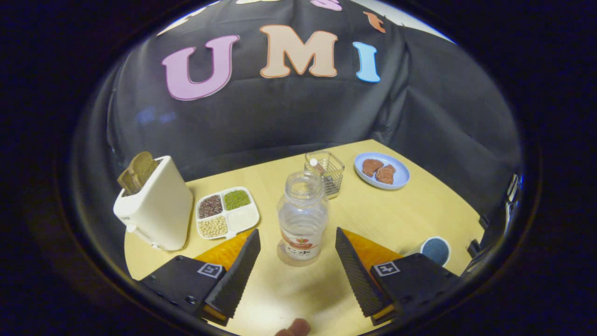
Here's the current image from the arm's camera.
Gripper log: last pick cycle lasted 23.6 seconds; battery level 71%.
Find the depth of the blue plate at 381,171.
454 mm.
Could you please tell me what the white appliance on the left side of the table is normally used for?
It is normally used for toasting slices of bread.
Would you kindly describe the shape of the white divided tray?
Square with rounded corners
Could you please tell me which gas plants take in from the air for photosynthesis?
Carbon dioxide
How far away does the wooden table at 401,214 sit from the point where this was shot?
325 mm.
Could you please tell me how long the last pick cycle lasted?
23.6 seconds
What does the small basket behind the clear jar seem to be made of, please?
Metal wire
